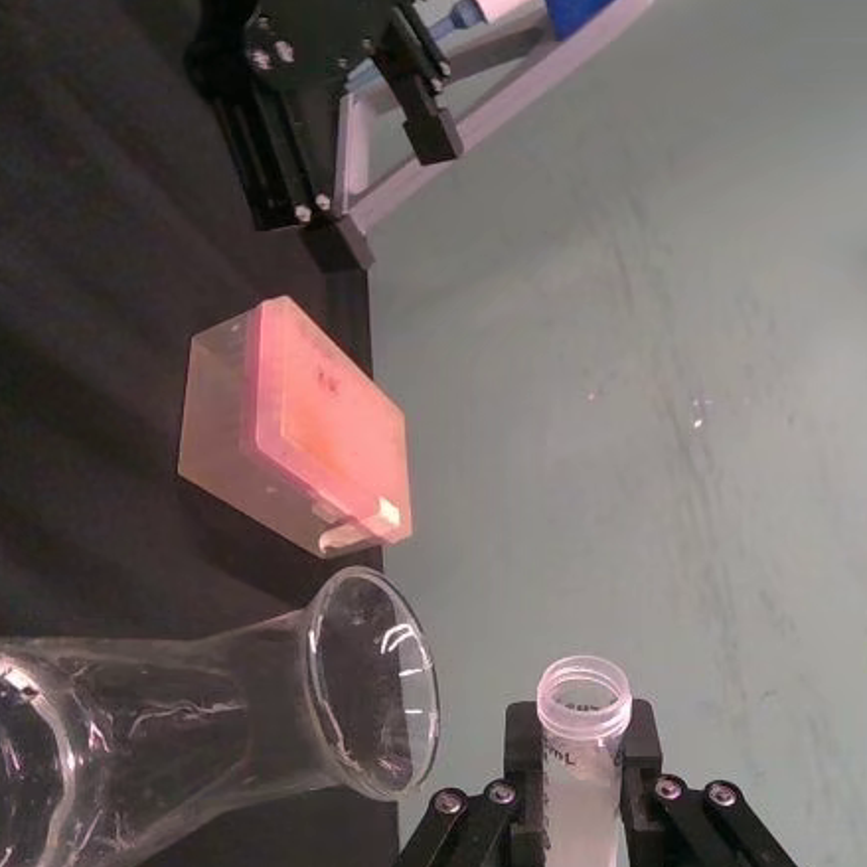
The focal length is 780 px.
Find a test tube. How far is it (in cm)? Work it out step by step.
Pixel: (583, 690)
Edges: (546, 769), (621, 769)
Size in the image = 621 - 546 = 75 px
Actual size ≈ 1.4 cm
Depth = focal length * actual size / size in the image = 780 * 1.4 / 75 = 14.6 cm
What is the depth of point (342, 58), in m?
0.24
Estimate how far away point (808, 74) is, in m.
1.01
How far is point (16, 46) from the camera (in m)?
0.33
